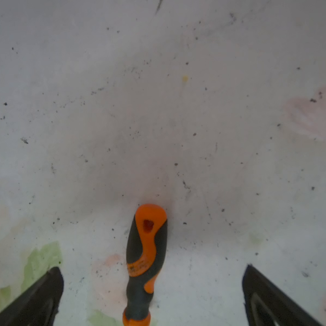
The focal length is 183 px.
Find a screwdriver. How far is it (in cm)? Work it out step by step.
Pixel: (146, 263)
Edge pixels: (126, 263), (161, 268)
Span in pixels = sqrt((161 - 126)^2 + (268 - 263)^2) = 35 px
Real span ≈ 2.2 cm
Depth = focal length * real span / span in pixels = 183 * 2.2 / 35 = 11.5 cm
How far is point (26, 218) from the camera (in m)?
0.141
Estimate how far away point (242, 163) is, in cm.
12.2
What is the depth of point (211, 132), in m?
0.123
